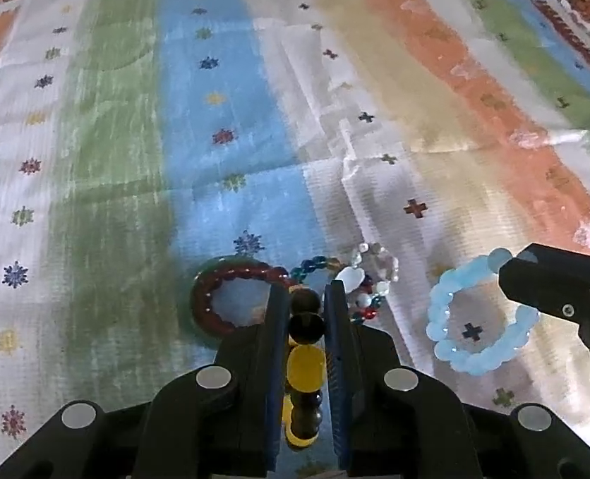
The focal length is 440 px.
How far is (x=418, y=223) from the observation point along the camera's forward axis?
35.4cm

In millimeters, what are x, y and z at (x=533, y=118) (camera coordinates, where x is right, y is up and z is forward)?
(300, 145, 469)

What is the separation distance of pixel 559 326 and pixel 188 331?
11.67 inches

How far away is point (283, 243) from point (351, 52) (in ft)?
0.93

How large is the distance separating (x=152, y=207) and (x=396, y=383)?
30.2 cm

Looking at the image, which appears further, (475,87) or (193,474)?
(475,87)

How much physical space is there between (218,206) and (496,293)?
0.24 m

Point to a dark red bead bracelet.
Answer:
[228,298]

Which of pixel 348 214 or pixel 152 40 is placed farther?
pixel 152 40

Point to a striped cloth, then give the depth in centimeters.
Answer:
[157,149], 37.4 centimeters

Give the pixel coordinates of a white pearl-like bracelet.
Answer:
[372, 266]

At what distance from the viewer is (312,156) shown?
0.38 metres

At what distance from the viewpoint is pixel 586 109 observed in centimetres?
50.8

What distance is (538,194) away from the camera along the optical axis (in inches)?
15.44

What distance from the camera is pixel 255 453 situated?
6.6 centimetres

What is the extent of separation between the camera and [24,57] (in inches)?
16.60

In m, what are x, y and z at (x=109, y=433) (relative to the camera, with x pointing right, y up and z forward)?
(-0.033, -0.035, 0.067)

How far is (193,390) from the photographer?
0.246ft

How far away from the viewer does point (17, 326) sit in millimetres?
264

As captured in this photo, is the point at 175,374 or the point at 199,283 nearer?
the point at 175,374
